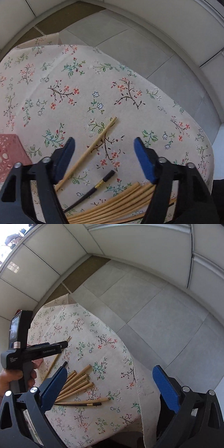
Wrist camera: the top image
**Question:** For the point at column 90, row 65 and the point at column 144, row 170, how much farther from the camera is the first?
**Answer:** ~7.3 cm

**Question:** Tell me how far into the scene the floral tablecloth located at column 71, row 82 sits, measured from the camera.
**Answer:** ~14.8 cm

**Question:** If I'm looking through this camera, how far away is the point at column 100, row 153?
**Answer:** ~13.5 cm

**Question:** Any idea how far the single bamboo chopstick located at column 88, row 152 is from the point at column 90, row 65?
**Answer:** ~13.1 cm

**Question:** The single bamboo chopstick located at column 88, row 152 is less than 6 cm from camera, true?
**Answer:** Nope

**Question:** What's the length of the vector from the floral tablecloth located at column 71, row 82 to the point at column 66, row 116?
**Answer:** ~5.1 cm

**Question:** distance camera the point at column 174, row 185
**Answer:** ~12.9 cm

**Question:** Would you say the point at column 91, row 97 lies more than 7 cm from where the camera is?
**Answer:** Yep

